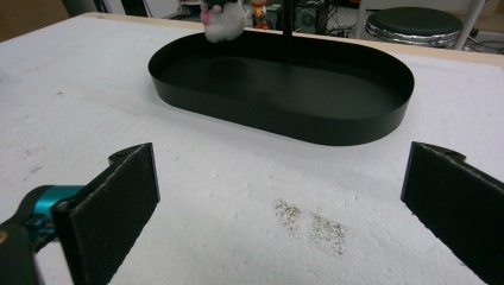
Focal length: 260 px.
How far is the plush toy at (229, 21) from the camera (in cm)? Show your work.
Real size: about 5.5 cm
Edges: (202, 21), (245, 21)
Size in the image = 245 - 202 = 43 px
Depth = focal length * real size / size in the image = 260 * 5.5 / 43 = 33.3 cm
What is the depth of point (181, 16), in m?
2.511
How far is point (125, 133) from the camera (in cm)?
25.9
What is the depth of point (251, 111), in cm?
23.6
